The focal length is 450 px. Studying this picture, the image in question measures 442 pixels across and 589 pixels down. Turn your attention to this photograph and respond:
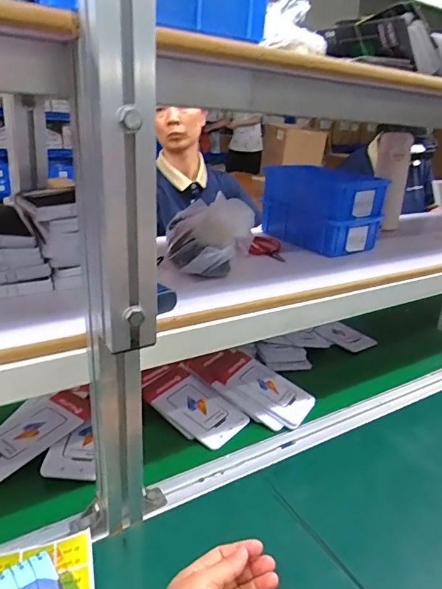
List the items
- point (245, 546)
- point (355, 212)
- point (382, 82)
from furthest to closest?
point (355, 212)
point (382, 82)
point (245, 546)

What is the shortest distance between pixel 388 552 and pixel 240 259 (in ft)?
1.302

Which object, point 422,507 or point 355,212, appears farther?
point 355,212

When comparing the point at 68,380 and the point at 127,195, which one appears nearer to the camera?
the point at 127,195

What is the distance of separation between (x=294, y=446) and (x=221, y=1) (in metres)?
0.547

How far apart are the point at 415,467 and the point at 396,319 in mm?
435

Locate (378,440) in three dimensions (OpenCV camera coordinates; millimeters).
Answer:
(234, 217, 670)

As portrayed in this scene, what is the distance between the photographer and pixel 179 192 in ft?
4.253

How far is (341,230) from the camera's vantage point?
731 mm

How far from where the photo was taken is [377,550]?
1.634ft

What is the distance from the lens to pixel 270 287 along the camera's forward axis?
0.690 meters

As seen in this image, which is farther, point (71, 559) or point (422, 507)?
point (422, 507)

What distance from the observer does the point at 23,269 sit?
0.534 metres

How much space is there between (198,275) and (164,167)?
75.9 cm

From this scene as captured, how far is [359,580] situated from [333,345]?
50.9 centimetres

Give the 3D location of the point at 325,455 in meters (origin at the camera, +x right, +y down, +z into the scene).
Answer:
(0.146, 0.224, 0.631)

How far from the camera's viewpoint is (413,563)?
0.487 meters

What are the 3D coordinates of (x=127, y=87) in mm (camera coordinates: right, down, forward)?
(-63, -140, 311)

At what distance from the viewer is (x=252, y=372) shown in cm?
75.9

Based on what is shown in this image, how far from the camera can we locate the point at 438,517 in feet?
1.785

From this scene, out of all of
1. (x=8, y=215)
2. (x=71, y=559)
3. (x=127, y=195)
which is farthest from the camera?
(x=8, y=215)

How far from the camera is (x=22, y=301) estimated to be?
1.692ft

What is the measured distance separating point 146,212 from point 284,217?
478mm
